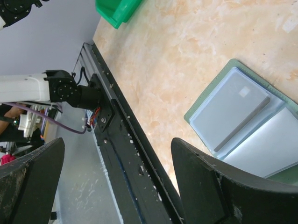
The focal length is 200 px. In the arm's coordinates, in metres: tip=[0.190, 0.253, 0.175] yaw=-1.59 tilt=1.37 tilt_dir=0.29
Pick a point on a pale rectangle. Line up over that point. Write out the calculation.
Pale rectangle: at (230, 110)
Going straight down, the gripper lands at: (230, 156)
Offset right in the image: about 0.012 m
Offset up in the image: about 0.052 m
Image right, in the arm's axes = (cos(yaw), sin(yaw)) = (cos(-1.59), sin(-1.59)) = (-0.019, -1.000)
Image up, in the arm's axes = (-sin(yaw), cos(yaw)) = (1.000, -0.019)
Move = offset right * image right + offset up * image up = 0.012 * (-0.019, -1.000) + 0.052 * (1.000, -0.019) = (0.052, -0.013) m
New position = tip + move = (0.190, 0.253) + (0.052, -0.013) = (0.242, 0.240) m
Length of the move = sqrt(0.052^2 + (-0.013)^2) = 0.054 m
Lined up before the move (within 0.02 m)? 0.054 >= 0.02, so no
